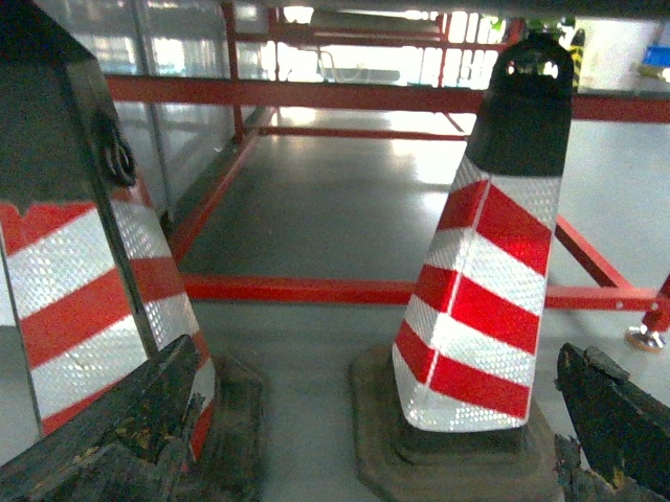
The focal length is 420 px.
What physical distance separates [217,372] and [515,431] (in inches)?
20.86

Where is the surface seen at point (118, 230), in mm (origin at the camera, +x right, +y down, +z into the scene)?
(-234, -32, 437)

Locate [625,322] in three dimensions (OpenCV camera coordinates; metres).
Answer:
(0.718, 0.157, 1.070)

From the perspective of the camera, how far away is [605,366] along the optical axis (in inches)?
3.57

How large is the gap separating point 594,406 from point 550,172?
1.560 ft

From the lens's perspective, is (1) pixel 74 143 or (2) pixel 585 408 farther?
(1) pixel 74 143

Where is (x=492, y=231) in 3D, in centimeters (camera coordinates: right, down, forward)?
(18.5, -3.7, 52.6)

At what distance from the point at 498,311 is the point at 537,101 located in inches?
10.58

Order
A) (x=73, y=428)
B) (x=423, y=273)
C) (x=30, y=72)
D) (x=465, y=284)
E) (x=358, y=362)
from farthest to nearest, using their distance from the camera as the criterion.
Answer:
(x=358, y=362) → (x=423, y=273) → (x=465, y=284) → (x=30, y=72) → (x=73, y=428)

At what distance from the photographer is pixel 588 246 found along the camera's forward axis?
112.6cm

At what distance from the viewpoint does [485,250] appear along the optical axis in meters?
0.537

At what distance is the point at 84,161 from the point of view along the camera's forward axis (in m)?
0.404

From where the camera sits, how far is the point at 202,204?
1256 millimetres

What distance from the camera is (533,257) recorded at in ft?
1.788

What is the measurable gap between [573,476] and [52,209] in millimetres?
477

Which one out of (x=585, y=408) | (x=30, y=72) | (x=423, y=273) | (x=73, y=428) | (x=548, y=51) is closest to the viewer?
(x=73, y=428)

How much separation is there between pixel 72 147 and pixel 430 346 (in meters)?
0.494

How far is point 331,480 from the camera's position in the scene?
26.89 inches

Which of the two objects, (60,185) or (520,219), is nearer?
(60,185)

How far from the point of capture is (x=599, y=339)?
101.0 centimetres

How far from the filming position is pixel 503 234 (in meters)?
0.529

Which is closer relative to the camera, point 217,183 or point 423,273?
point 423,273

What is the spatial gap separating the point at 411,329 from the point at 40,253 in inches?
20.28
